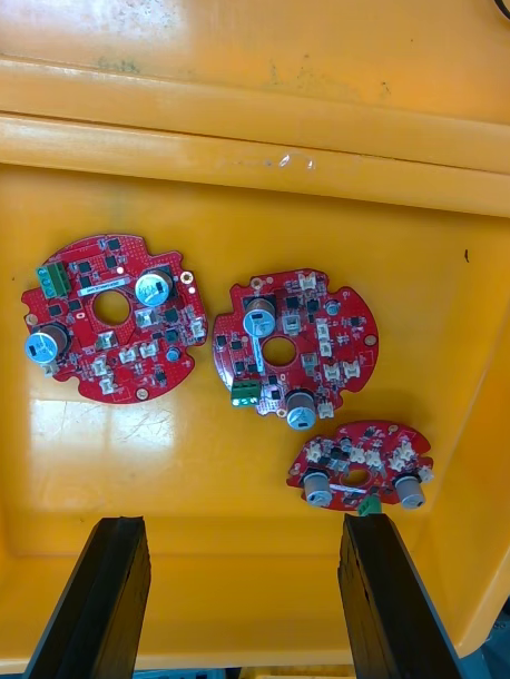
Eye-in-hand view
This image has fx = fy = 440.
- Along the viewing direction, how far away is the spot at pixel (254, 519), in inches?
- Around 12 inches
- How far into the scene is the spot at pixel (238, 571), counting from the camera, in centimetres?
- Around 32 centimetres
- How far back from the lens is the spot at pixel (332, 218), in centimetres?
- Around 22 centimetres
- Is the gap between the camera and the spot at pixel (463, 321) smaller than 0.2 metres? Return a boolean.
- False
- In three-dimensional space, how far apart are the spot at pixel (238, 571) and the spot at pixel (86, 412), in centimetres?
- Around 17 centimetres
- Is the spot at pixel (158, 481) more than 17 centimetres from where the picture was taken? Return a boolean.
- True
